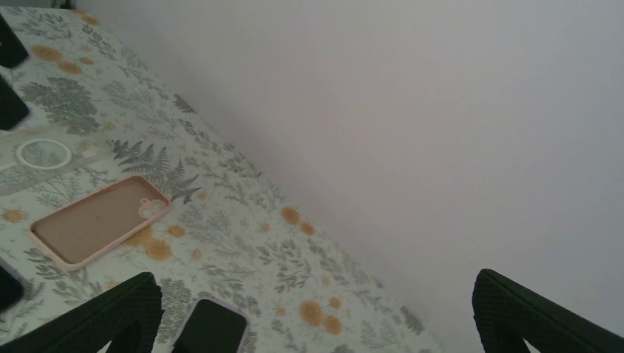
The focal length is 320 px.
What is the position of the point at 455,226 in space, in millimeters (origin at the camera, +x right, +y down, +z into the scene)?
(223, 75, 496)

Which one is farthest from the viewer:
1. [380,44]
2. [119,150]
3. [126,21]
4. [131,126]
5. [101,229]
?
[126,21]

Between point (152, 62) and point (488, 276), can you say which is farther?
point (152, 62)

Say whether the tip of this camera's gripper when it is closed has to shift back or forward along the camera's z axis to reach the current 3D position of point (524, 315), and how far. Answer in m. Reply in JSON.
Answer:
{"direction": "back", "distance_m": 0.023}

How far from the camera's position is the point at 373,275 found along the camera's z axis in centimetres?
61.0

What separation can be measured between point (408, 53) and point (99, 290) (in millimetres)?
477

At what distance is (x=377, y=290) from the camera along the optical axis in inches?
23.20

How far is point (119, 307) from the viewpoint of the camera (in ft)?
0.251

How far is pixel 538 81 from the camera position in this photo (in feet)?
1.222

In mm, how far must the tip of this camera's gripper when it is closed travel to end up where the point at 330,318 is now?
442

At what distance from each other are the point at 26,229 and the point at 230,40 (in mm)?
391

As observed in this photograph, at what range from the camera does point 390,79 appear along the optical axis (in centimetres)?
44.8

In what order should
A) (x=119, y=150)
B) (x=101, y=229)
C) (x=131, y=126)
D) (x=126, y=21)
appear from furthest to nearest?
(x=126, y=21) → (x=131, y=126) → (x=119, y=150) → (x=101, y=229)

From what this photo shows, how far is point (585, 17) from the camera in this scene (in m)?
0.333

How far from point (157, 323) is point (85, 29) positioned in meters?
0.737

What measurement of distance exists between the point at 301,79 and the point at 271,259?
293 mm

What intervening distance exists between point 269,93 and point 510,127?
368 mm

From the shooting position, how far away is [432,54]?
0.411 m

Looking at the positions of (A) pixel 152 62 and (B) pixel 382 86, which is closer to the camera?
(B) pixel 382 86

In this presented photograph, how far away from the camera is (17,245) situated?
13.26 inches

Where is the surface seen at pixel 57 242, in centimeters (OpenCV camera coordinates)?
(-29.1, 7.2, 35.6)

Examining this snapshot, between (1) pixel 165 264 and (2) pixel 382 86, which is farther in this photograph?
(2) pixel 382 86

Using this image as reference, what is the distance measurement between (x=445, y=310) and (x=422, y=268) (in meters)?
0.098

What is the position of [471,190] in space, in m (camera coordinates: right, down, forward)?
(0.232, 0.017, 0.462)

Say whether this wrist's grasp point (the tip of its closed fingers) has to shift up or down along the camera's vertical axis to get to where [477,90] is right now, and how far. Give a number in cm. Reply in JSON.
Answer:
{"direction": "up", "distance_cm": 14.8}

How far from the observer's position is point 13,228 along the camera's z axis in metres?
0.345

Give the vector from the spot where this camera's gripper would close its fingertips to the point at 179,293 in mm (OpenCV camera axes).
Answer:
(-170, 110, 301)
